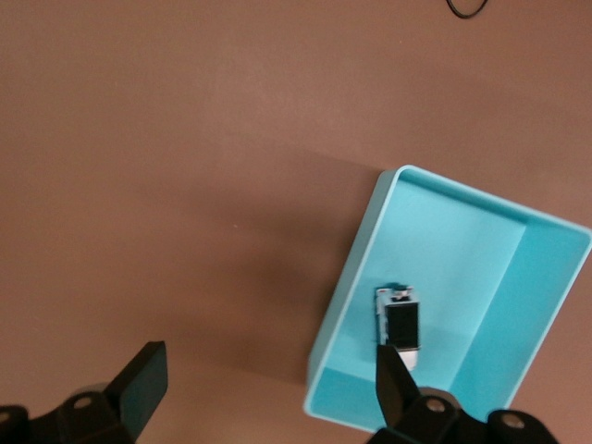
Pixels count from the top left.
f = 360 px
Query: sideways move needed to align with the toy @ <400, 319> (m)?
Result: 0.146m to the right
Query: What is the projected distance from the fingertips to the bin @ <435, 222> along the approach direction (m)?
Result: 0.327m
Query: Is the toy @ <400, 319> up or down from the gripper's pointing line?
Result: down
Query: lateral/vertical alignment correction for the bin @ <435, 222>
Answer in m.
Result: 0.201m to the right; 0.023m up
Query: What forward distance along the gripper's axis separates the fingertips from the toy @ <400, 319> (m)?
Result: 0.287m
